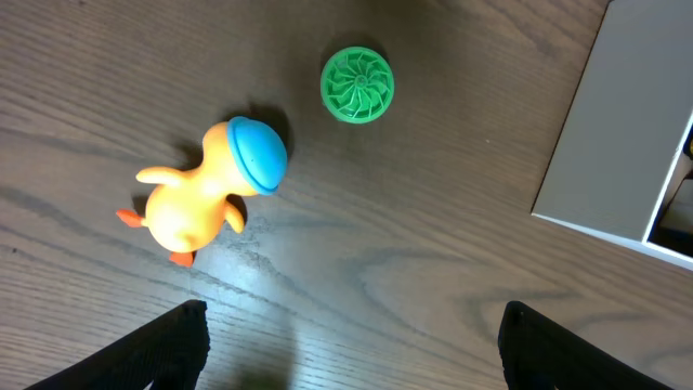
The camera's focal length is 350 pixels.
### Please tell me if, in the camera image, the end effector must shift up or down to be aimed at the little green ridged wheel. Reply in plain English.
Camera frame says up.

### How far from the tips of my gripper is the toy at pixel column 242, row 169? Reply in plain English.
Close to 14.2 cm.

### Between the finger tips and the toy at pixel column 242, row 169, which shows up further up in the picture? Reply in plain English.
The toy at pixel column 242, row 169 is further up in the picture.

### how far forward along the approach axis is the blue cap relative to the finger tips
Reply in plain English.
13.7 cm.

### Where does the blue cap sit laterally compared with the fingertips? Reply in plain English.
Around 5.6 cm to the left.

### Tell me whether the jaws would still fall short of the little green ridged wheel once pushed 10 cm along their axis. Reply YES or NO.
YES

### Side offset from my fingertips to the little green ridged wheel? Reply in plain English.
I'd say 0.7 cm to the right.

